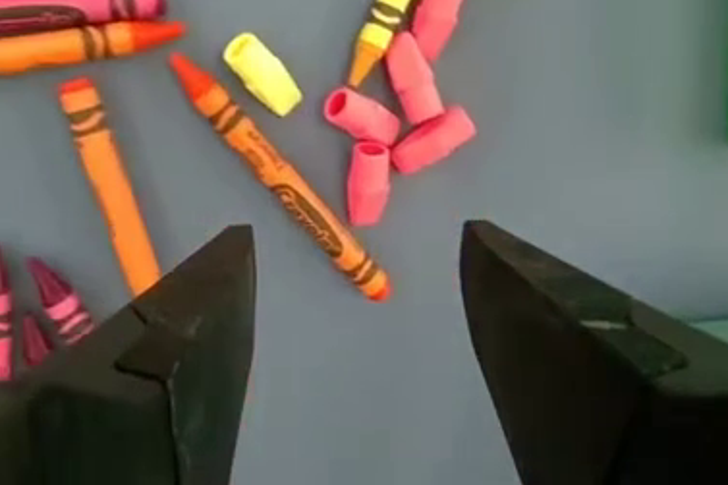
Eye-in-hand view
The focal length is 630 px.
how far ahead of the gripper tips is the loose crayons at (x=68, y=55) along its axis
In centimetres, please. ~5.5 centimetres.
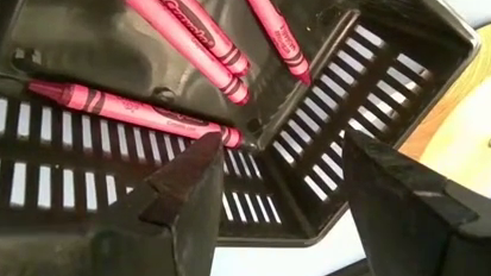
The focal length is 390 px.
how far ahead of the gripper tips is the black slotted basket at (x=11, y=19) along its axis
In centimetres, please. ~2.4 centimetres.
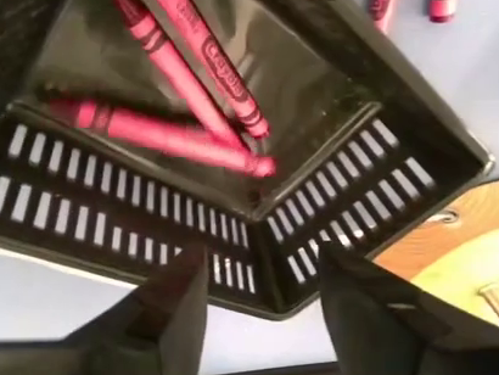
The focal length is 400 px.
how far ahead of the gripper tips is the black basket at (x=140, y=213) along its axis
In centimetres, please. ~5.3 centimetres.
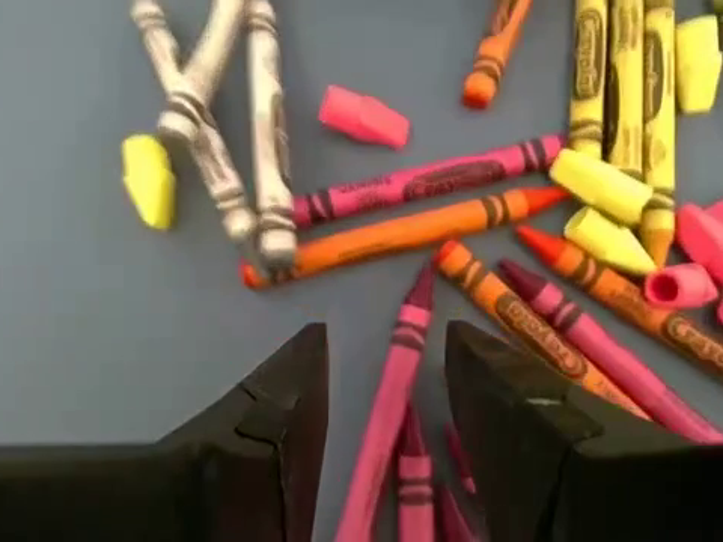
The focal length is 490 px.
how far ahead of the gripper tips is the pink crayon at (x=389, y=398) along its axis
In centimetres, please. ~0.9 centimetres.
